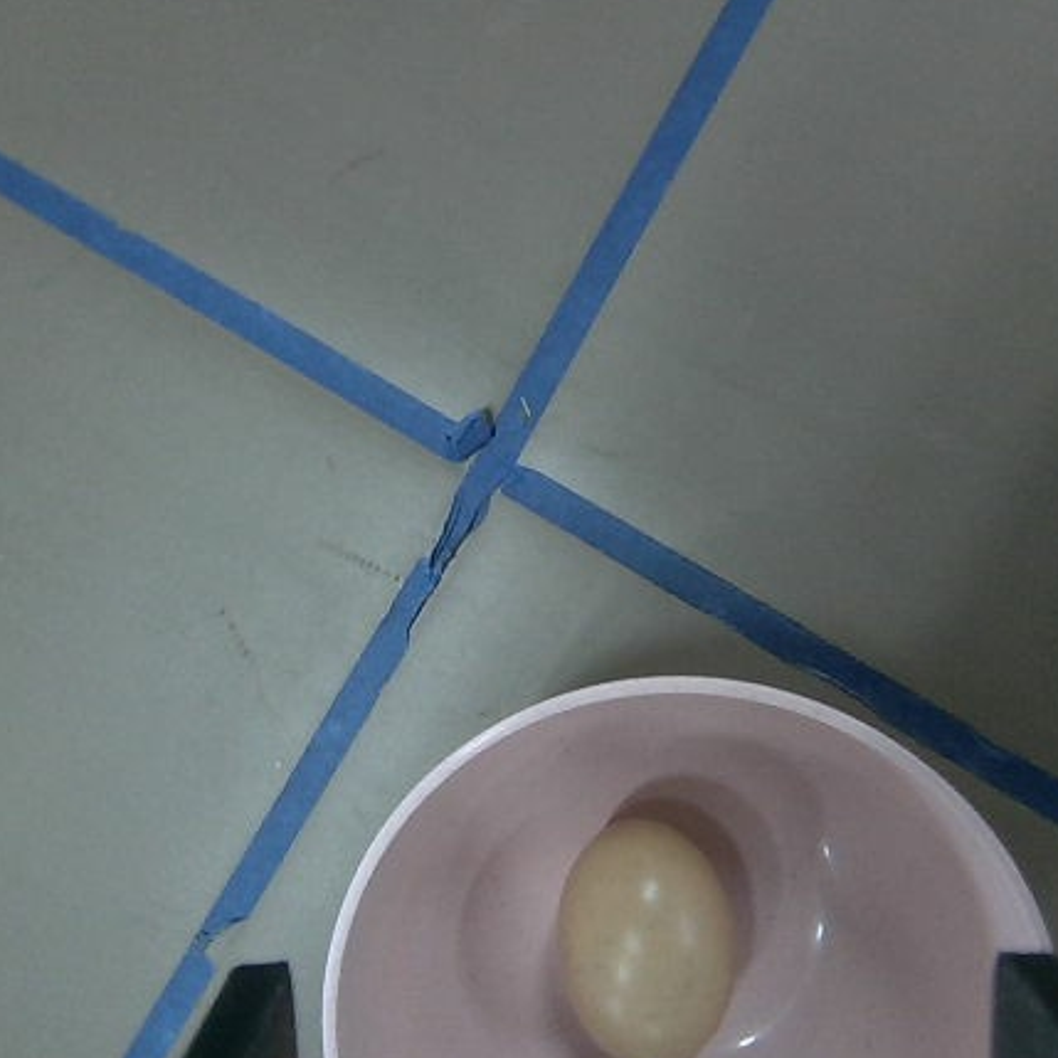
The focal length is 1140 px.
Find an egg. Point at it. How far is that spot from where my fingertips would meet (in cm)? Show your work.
Where the fingertips would meet: at (635, 988), depth ≈ 16.0 cm
Egg: at (647, 930), depth ≈ 25.6 cm
Ahead = object depth - fingertip depth = 25.6 - 16.0 = 9.6 cm
Right of the fingertips ≈ 1.0 cm
Down from the fingertips ≈ 2.2 cm
Straight-line distance = √(ahead² + right² + down²) = √(9.6² + 1.0² + 2.2²) = 9.9 cm
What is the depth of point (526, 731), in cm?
24.4
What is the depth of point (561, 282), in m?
0.277
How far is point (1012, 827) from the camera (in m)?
0.277
